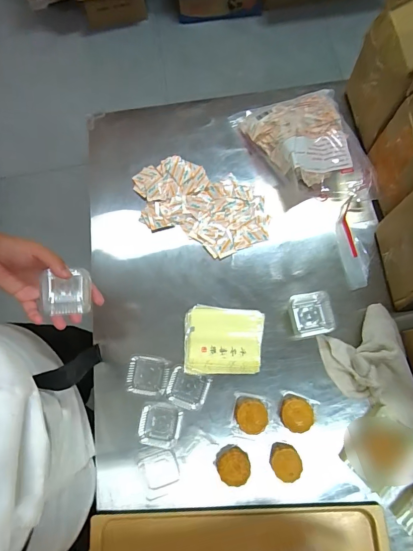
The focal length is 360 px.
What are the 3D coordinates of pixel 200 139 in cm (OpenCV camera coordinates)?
(-1.2, -26.8, 70.8)

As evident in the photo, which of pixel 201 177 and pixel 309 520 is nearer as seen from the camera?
pixel 309 520

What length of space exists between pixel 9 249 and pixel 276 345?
423 millimetres

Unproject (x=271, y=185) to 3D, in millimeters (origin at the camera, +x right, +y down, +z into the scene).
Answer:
(127, -176, 706)

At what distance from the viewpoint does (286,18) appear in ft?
6.101

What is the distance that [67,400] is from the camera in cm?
51.7

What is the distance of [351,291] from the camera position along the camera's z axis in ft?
2.032

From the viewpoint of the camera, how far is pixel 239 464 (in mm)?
532

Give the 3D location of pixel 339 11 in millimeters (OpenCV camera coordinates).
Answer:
(682, -1351, 1845)

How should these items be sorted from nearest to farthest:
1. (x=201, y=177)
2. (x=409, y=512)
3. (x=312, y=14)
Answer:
(x=409, y=512) < (x=201, y=177) < (x=312, y=14)

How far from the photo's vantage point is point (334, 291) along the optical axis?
2.042 ft

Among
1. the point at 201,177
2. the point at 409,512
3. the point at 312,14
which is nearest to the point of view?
the point at 409,512

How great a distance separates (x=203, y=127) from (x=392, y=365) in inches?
21.48

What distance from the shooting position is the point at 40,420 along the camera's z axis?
0.362 m

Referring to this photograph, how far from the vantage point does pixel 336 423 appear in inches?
22.42

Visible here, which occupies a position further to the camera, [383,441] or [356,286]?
[356,286]

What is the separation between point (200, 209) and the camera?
661 mm

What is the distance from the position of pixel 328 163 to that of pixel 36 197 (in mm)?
1559

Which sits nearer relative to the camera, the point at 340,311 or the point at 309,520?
the point at 309,520

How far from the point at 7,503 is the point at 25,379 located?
10.8 centimetres

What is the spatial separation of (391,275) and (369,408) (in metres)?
0.215

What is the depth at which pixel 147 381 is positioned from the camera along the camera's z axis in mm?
598

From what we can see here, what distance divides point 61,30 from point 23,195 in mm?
1092
